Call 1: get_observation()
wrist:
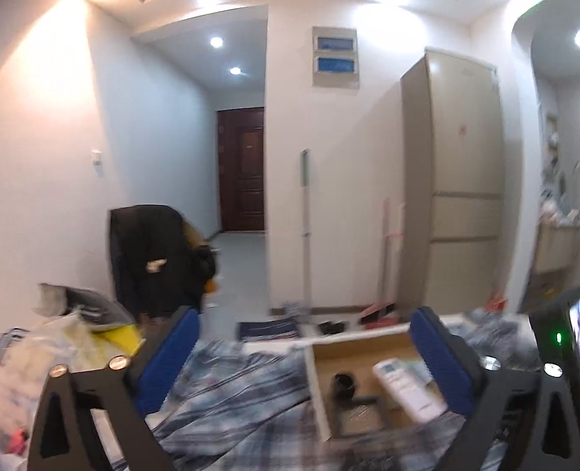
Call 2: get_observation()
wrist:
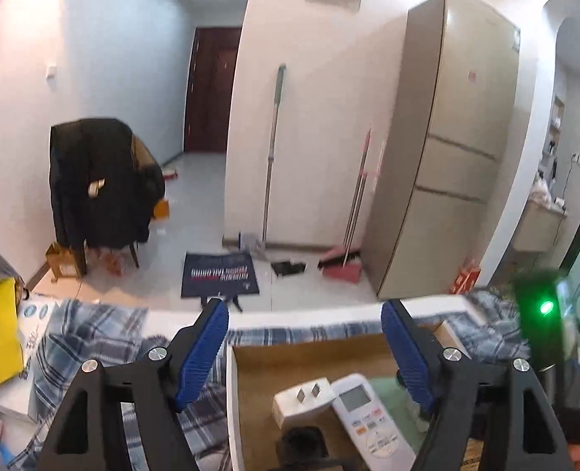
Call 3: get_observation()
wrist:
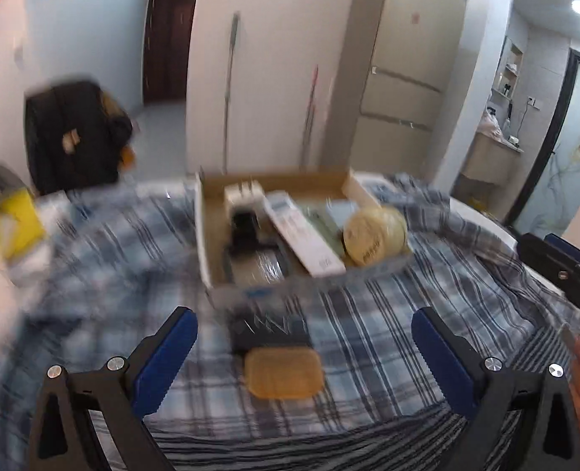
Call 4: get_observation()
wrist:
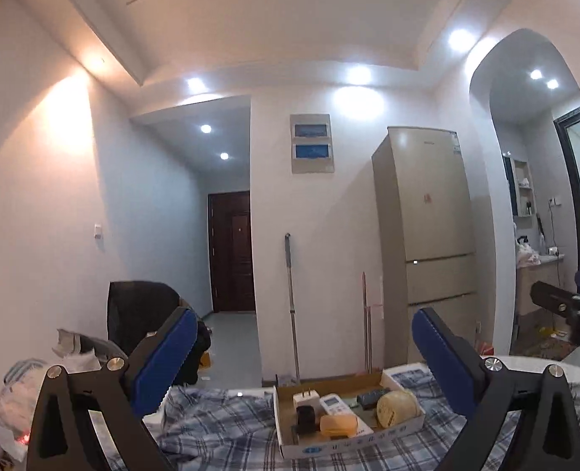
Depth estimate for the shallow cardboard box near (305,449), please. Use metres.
Approximately 0.28 m.

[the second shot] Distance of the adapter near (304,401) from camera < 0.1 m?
No.

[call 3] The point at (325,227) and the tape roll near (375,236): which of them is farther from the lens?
The point at (325,227).

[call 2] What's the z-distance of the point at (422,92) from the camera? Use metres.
Approximately 0.97 m.

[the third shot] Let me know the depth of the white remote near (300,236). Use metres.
Approximately 0.31 m.

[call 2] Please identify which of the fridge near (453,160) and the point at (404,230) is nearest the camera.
The fridge near (453,160).

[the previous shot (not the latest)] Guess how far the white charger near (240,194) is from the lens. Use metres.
Approximately 0.30 m.

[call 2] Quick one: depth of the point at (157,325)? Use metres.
Approximately 0.27 m.

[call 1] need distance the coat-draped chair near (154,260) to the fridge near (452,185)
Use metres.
Approximately 1.65 m.

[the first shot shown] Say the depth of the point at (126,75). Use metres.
Approximately 1.58 m.

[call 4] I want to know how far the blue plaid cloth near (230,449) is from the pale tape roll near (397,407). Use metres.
Approximately 0.27 m.

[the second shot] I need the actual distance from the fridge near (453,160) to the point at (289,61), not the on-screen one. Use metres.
Approximately 1.00 m.

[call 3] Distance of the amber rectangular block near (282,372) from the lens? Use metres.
Approximately 0.19 m.

